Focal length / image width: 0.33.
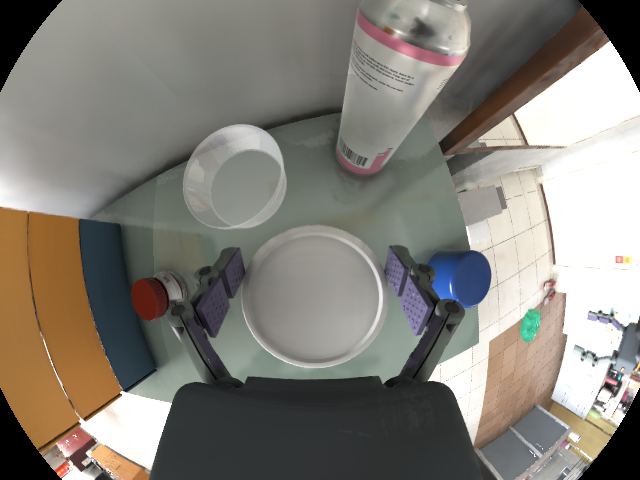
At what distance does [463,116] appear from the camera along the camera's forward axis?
0.267 metres

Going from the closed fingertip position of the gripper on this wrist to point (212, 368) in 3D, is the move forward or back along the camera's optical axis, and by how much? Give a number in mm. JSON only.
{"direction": "back", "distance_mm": 78}

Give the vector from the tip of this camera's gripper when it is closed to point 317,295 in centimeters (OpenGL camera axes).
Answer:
(0.2, -2.2, -0.2)

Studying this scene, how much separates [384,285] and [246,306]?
0.319 ft

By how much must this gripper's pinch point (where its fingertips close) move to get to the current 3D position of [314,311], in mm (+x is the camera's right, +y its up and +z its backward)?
(0, -34, -1)

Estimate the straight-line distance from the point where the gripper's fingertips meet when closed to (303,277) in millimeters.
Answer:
13

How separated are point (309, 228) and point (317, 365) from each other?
0.099m

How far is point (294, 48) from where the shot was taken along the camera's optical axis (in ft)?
0.387

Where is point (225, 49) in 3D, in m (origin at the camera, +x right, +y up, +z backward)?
(-0.069, 0.138, -0.099)

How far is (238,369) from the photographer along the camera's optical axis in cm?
20.5

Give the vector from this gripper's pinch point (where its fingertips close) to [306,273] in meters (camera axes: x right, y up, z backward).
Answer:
(-0.005, -0.007, -0.002)

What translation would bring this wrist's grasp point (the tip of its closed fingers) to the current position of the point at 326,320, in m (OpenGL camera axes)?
(0.008, -0.040, -0.001)

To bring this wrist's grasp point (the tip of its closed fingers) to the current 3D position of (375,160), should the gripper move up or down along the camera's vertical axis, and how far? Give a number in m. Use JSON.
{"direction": "up", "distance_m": 0.084}

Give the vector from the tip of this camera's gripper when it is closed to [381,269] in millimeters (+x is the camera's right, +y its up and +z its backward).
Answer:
(46, -5, -2)

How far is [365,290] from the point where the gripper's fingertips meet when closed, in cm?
4.0

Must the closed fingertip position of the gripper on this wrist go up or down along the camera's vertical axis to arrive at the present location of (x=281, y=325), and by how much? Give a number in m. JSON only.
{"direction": "down", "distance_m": 0.044}

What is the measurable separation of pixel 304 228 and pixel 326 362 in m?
0.098

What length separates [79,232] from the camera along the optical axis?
13.4 centimetres

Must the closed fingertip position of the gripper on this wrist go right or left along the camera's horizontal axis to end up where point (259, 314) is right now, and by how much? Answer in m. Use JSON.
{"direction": "left", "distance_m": 0.039}

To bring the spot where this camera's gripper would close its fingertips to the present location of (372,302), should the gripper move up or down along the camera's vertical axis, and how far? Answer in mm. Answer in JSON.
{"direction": "down", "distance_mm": 28}
